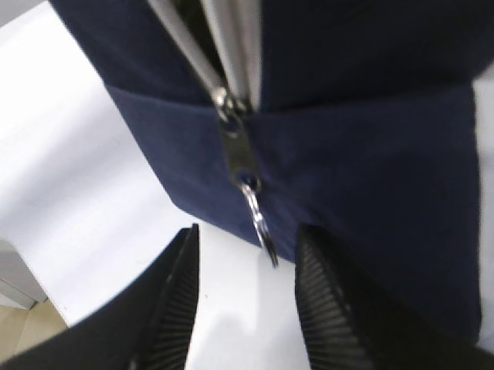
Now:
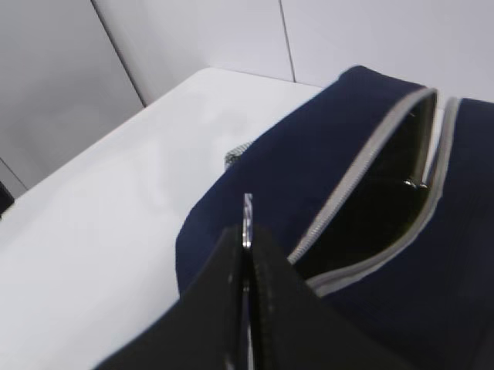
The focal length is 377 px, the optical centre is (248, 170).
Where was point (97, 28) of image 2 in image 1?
out of view
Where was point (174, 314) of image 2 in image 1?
on the gripper
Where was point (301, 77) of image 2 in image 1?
out of view
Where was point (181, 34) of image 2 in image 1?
out of view
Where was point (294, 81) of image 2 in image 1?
out of view
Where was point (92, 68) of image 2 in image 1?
out of view
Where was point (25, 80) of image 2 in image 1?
out of view
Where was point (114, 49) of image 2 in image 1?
out of view
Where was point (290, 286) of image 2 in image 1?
on the gripper
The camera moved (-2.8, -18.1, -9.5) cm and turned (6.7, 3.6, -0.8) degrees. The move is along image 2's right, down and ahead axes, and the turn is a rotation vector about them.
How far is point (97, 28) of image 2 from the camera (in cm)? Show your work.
Same point in image 1: out of view, so can't triangulate
Estimated depth ≈ 108.2 cm
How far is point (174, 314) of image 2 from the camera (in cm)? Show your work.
Same point in image 1: it moves with the camera, so can't triangulate
Estimated depth ≈ 7.2 cm
